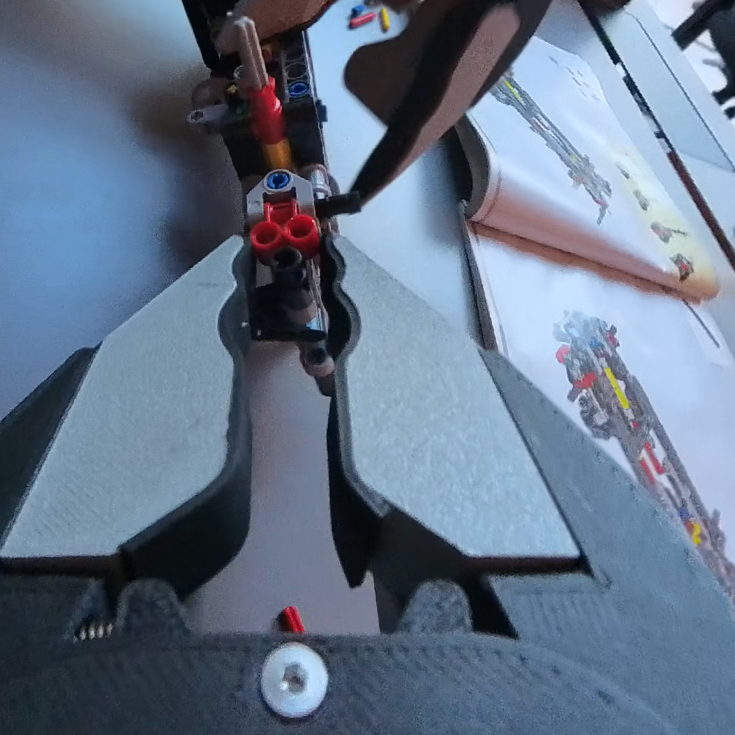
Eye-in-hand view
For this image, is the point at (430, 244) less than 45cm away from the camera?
yes
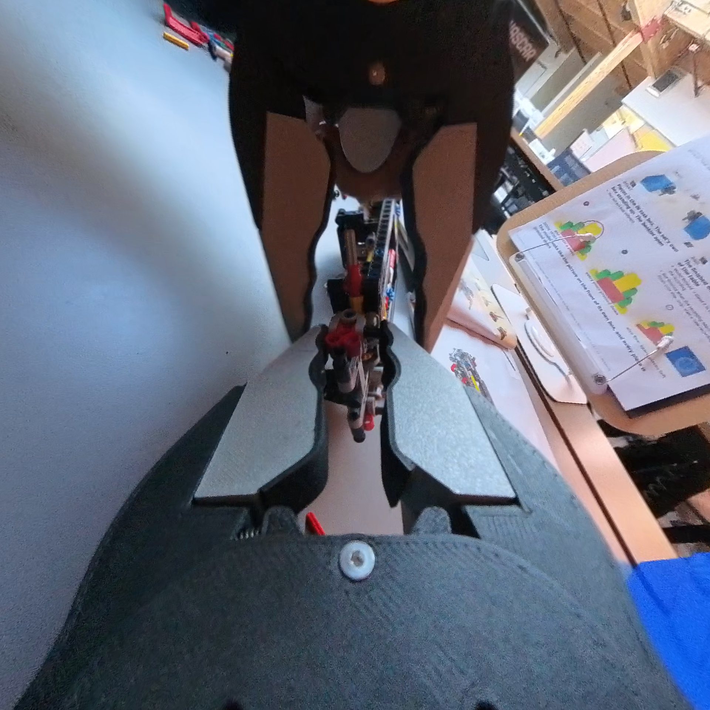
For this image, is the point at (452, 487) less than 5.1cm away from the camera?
no
